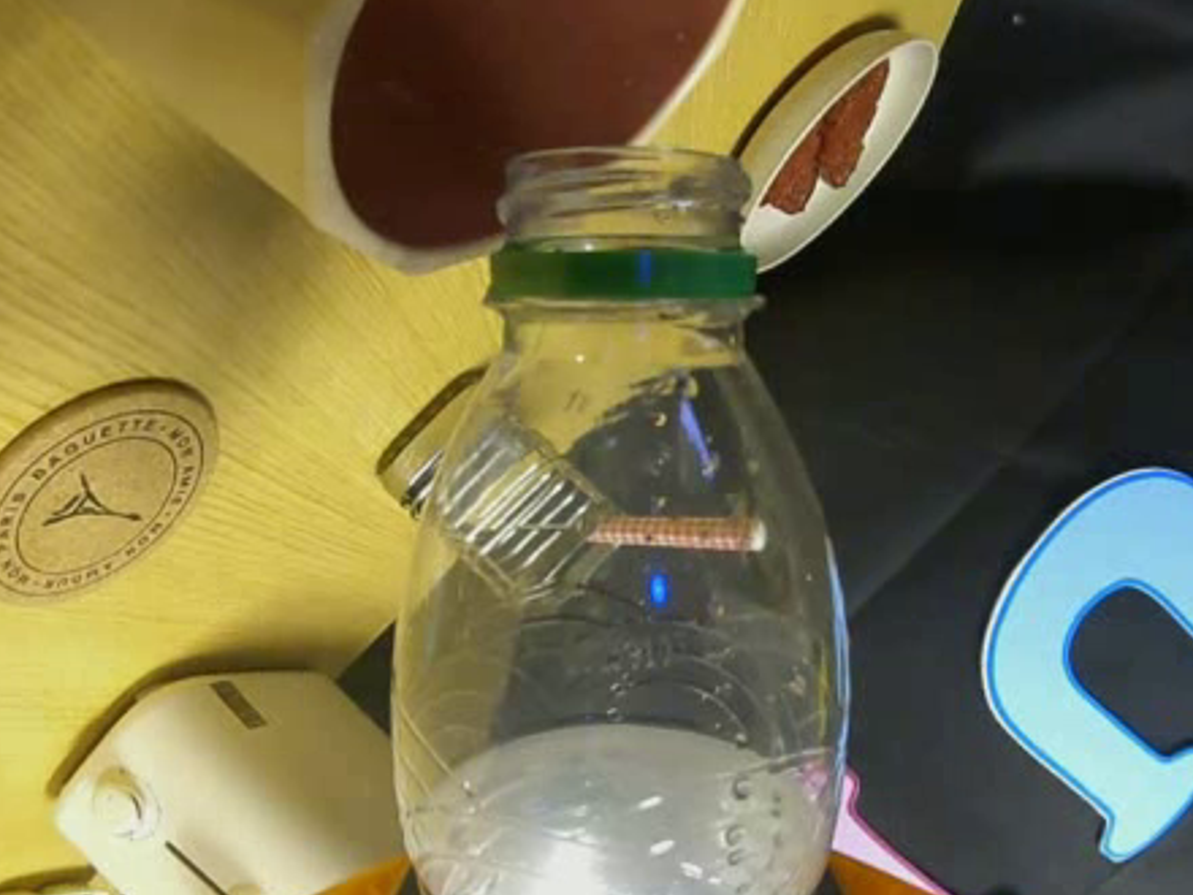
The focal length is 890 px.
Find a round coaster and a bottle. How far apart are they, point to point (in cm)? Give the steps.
Round coaster: at (85, 489), depth ~ 23.5 cm
Bottle: at (622, 690), depth ~ 9.5 cm
Offset across the image ~ 16.9 cm
Depth offset = 23.5 - 9.5 = 14.0 cm
Distance = sqrt(offset across the image**2 + depth offset**2) = sqrt(16.9**2 + 14.0**2) = 21.9 cm
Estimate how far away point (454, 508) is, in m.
0.10
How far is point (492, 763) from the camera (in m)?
0.10
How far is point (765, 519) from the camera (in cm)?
9.8
